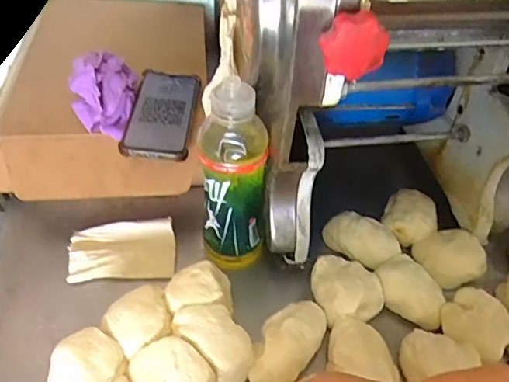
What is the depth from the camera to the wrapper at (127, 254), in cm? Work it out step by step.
Edges: (67, 252), (175, 245)
Real size across the line of sight ≈ 12.5 cm
Size in the image = sqrt((175 - 67)^2 + (252 - 245)^2) = 108 px
Focal length ≈ 490 px
Depth = focal length * real size / size in the image = 490 * 12.5 / 108 = 56.7 cm
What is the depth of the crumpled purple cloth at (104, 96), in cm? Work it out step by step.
Edges: (104, 51), (104, 134)
Real size across the line of sight ≈ 10.3 cm
Size in the image = 134 - 51 = 83 px
Depth = focal length * real size / size in the image = 490 * 10.3 / 83 = 60.8 cm
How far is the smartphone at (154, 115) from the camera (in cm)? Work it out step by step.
Edges: (168, 73), (150, 158)
Real size across the line of sight ≈ 10.9 cm
Size in the image = sqrt((168 - 150)^2 + (158 - 73)^2) = 87 px
Depth = focal length * real size / size in the image = 490 * 10.9 / 87 = 61.4 cm
